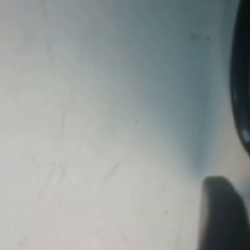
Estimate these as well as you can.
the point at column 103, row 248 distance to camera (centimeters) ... 14
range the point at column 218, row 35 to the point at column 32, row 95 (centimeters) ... 5
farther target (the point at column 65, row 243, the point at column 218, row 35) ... point at column 65, row 243
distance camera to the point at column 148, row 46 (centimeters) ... 12
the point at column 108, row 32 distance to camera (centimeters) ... 12
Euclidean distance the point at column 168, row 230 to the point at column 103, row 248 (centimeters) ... 2
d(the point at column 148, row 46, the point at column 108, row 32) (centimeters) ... 1
